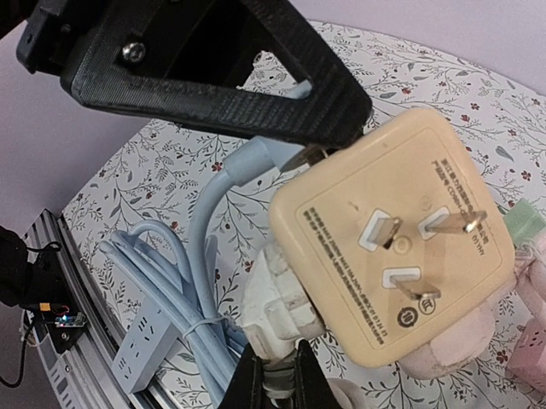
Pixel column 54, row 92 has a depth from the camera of 40 cm.
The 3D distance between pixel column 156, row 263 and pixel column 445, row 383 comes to 27 cm.
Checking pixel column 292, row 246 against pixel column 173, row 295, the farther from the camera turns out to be pixel column 173, row 295.
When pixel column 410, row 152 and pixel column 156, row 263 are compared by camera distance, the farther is pixel column 156, row 263.
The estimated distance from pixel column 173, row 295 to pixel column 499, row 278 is 13 cm.
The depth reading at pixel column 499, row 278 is 6 cm.
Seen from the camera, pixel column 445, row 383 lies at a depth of 20 cm.
